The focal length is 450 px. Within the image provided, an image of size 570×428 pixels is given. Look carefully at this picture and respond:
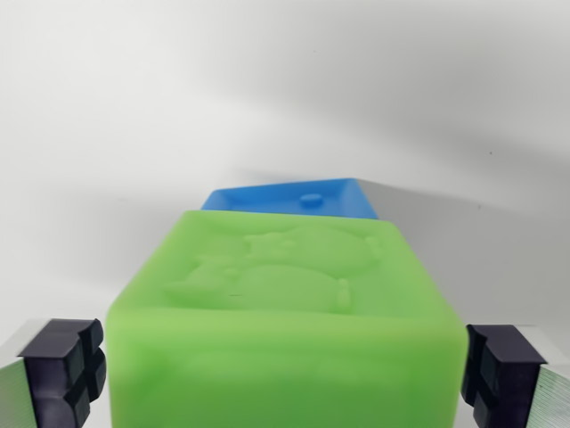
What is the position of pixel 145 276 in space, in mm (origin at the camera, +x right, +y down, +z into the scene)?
(-27, 11, 82)

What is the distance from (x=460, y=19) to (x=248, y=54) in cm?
7.2

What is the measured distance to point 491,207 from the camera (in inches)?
6.68

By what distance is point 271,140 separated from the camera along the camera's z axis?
6.42 inches

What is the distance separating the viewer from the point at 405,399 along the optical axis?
0.075 m

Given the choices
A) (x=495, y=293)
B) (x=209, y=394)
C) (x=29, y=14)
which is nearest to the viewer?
(x=209, y=394)

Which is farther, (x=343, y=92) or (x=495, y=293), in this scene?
(x=495, y=293)

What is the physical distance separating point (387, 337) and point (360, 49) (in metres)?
0.112

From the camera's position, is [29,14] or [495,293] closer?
[29,14]

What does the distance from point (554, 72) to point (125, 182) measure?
157 millimetres

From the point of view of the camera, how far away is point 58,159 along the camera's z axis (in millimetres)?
165

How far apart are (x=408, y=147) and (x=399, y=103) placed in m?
0.016

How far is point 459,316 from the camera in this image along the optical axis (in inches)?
7.20

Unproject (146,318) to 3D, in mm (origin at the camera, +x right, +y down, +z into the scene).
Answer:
(-23, 16, 71)

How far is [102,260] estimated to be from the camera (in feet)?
0.580

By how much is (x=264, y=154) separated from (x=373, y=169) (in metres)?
0.041

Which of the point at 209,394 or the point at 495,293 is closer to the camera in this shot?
the point at 209,394

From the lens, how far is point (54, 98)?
6.27 inches

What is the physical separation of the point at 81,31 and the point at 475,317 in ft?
0.590

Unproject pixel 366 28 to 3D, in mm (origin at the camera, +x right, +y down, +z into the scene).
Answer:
(25, -63, 152)

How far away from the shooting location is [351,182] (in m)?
0.164

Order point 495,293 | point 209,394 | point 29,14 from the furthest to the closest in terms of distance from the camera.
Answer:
1. point 495,293
2. point 29,14
3. point 209,394

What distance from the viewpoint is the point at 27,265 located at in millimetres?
178
